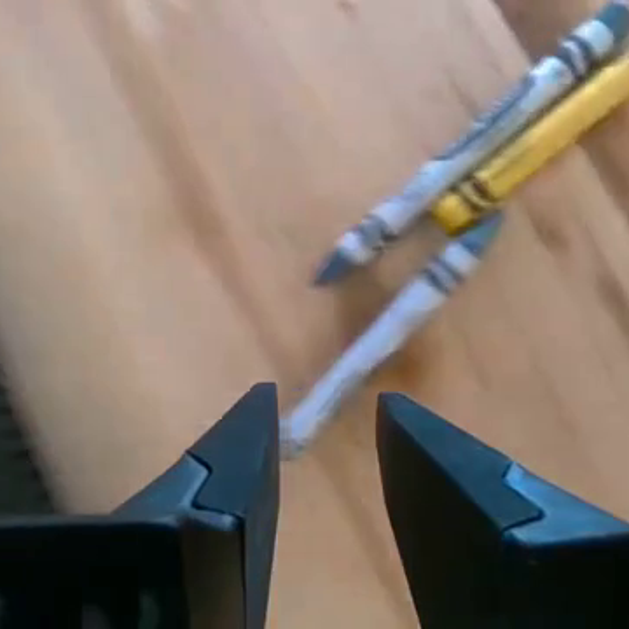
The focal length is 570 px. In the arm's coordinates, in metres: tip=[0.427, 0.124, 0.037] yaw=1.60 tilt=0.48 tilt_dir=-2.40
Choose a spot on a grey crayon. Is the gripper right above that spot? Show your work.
Grey crayon: at (392, 332)
Where the gripper would land: (379, 386)
Gap right in the picture ≈ 0.003 m
Gap up in the picture ≈ 0.014 m
Picture right, in the arm's axes = (cos(yaw), sin(yaw)) = (cos(1.60), sin(1.60)) = (-0.029, 1.000)
Picture up, in the arm's axes = (-sin(yaw), cos(yaw)) = (-1.000, -0.029)
Move = gap right × picture right + gap up × picture up = 0.003 × (-0.029, 1.000) + 0.014 × (-1.000, -0.029) = (-0.014, 0.003) m
Target = tip + move = (0.427, 0.124) + (-0.014, 0.003) = (0.413, 0.127) m
Length of the move = √((-0.014)² + 0.003²) = 0.014 m
Lined up (within 0.02 m)? 0.014 < 0.02, so yes
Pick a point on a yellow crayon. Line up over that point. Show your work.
Yellow crayon: at (586, 105)
Where the gripper would land: (379, 386)
Gap right in the picture ≈ 0.048 m
Gap up in the picture ≈ 0.067 m
Picture right, in the arm's axes = (cos(yaw), sin(yaw)) = (cos(1.60), sin(1.60)) = (-0.029, 1.000)
Picture up, in the arm's axes = (-sin(yaw), cos(yaw)) = (-1.000, -0.029)
Move = gap right × picture right + gap up × picture up = 0.048 × (-0.029, 1.000) + 0.067 × (-1.000, -0.029) = (-0.068, 0.046) m
Target = tip + move = (0.427, 0.124) + (-0.068, 0.046) = (0.359, 0.170) m
Length of the move = √((-0.068)² + 0.046²) = 0.082 m
Lined up before moving (within 0.02 m)? 0.082 ≥ 0.02, so no
